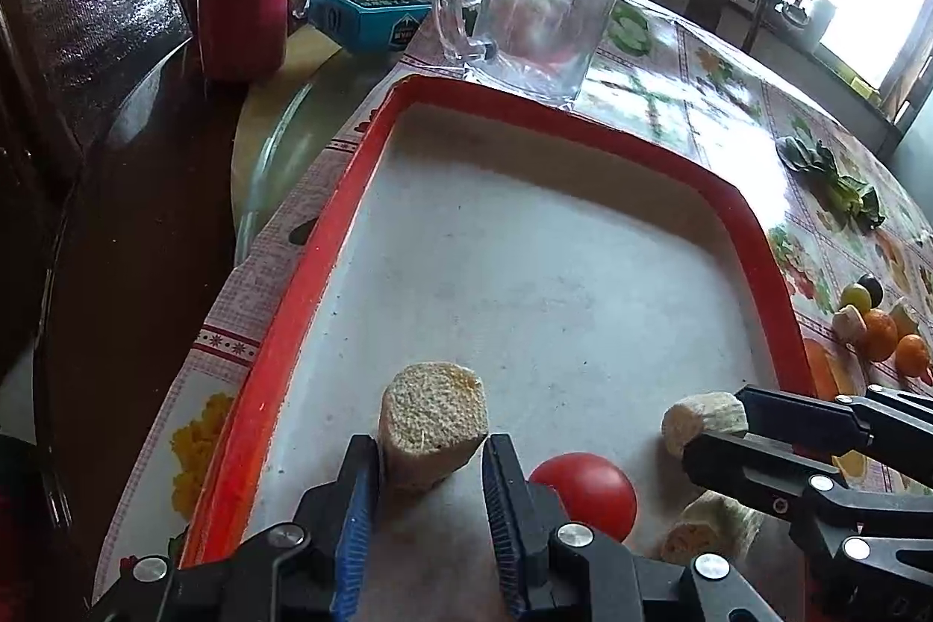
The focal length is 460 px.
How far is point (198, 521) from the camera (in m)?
0.087
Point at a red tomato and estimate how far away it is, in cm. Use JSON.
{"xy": [590, 493], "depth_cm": 10.9}
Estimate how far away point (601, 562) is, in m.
0.069
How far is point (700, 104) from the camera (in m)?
0.337
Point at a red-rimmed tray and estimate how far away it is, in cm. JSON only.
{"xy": [762, 258], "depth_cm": 19.4}
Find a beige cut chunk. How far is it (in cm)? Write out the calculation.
Pixel: (434, 423)
Opposite edges: (415, 363), (445, 478)
Span in pixels = sqrt((445 - 415)^2 + (478 - 363)^2) = 119 px
True span ≈ 3.1 cm
Distance = focal length * true span / span in pixels = 460 * 3.1 / 119 = 12.0 cm
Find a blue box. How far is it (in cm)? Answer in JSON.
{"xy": [370, 16], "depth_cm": 26.2}
